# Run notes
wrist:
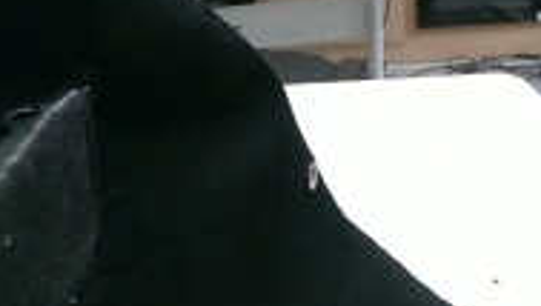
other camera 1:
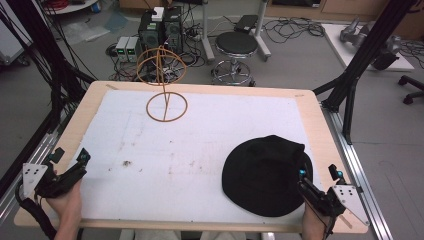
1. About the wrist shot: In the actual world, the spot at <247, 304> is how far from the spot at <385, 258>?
about 5.5cm
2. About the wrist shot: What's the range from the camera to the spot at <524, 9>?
about 270.3cm
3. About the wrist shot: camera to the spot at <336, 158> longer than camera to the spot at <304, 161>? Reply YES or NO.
YES
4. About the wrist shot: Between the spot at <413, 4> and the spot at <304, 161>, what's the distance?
about 268.8cm
